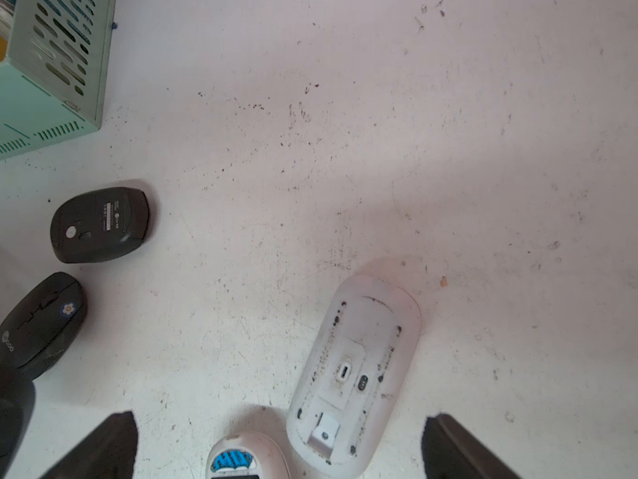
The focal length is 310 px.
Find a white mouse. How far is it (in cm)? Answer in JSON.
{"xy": [366, 340], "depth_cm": 18.2}
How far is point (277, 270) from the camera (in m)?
0.24
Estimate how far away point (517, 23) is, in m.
0.22
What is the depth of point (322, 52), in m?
0.27
